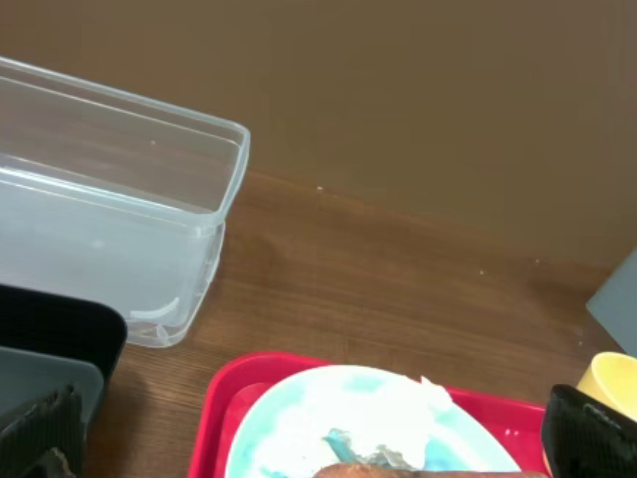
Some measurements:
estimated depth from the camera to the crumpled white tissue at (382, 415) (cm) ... 31.7
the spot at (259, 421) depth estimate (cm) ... 27.0
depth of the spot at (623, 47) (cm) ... 53.3
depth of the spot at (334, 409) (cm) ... 30.6
